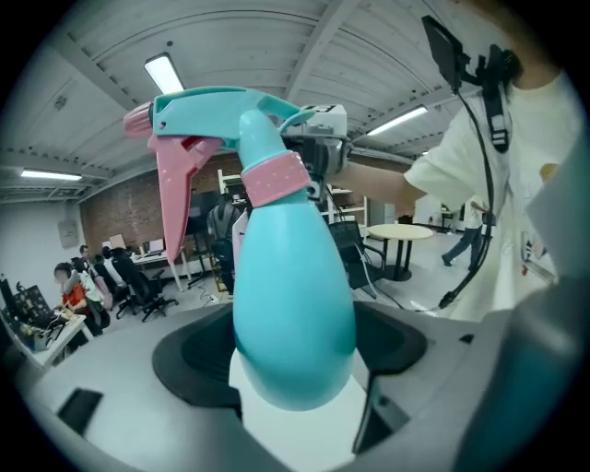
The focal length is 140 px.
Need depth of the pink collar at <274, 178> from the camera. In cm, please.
The pink collar at <274, 178> sits about 6.4 cm away.
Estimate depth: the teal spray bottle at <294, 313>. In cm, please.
Somewhere near 5.3 cm.
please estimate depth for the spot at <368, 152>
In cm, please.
I'd estimate 323.2 cm.
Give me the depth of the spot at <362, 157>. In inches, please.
About 136.5 in from the camera.
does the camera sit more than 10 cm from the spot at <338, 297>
no
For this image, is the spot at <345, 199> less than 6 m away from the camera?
yes
